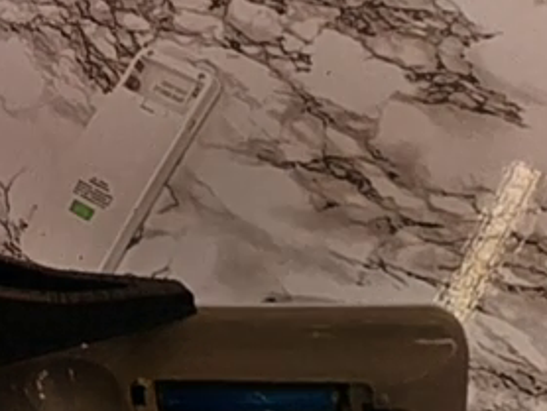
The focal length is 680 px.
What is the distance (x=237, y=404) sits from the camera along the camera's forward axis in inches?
5.93

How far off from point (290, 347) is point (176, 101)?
0.806 feet

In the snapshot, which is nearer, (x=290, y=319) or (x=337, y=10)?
(x=290, y=319)

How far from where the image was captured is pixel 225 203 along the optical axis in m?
0.365

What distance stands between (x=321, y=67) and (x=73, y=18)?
0.541 feet

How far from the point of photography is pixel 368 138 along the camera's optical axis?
0.361 metres

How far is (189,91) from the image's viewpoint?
1.221 ft

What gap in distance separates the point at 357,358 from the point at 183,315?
0.134ft

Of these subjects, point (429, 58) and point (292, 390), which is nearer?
point (292, 390)

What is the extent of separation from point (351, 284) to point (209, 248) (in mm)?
77

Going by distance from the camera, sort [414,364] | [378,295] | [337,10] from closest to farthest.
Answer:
[414,364], [378,295], [337,10]

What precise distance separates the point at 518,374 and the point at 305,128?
0.171 m

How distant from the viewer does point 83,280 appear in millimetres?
156

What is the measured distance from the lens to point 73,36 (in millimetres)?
411

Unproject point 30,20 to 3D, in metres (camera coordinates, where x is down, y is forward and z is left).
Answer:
(-0.125, 0.421, 0.160)

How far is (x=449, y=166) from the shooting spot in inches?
13.77

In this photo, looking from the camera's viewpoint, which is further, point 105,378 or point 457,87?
point 457,87

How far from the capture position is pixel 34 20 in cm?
42.1

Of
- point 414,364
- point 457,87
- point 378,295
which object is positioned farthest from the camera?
point 457,87

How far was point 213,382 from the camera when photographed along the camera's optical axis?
0.497ft

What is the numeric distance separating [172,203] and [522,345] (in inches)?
7.87

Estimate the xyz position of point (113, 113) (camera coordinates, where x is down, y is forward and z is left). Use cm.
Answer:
(-5.3, 37.3, 9.0)

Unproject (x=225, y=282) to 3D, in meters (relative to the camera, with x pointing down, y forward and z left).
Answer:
(0.040, 0.354, 0.025)
